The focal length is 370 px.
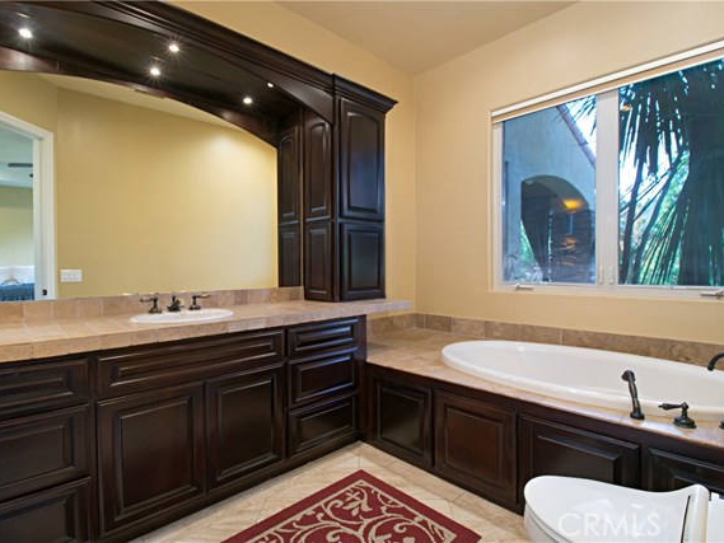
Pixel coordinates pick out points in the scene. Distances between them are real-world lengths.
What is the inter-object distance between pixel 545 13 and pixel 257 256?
2.79 m

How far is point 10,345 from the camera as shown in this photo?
1.37 meters

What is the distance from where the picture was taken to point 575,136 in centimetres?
282

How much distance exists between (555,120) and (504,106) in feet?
1.34

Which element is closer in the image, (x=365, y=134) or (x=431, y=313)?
(x=365, y=134)

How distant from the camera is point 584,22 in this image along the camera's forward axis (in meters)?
2.63

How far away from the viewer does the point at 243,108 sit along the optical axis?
108 inches

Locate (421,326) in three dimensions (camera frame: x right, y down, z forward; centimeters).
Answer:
(59, 54, 367)

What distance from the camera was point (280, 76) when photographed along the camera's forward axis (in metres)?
2.49

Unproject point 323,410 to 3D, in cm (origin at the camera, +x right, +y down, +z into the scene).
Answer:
(-25, 92, 247)

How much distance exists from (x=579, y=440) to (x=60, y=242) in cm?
278

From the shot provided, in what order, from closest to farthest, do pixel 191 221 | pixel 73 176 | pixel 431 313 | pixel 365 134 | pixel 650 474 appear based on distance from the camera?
pixel 650 474 → pixel 73 176 → pixel 191 221 → pixel 365 134 → pixel 431 313

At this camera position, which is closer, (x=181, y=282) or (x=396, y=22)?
(x=181, y=282)

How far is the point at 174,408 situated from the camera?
1.82 m

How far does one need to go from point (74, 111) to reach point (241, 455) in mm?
2123

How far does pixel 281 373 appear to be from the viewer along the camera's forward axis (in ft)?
7.33

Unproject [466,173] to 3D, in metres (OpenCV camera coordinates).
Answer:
(0.92, -0.87, 3.31)

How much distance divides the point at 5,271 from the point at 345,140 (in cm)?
212

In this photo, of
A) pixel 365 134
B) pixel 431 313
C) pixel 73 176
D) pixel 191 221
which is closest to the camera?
pixel 73 176

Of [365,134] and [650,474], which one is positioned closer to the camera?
[650,474]

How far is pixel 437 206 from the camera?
353 centimetres

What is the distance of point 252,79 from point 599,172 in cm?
249

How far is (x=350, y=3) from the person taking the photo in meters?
2.68
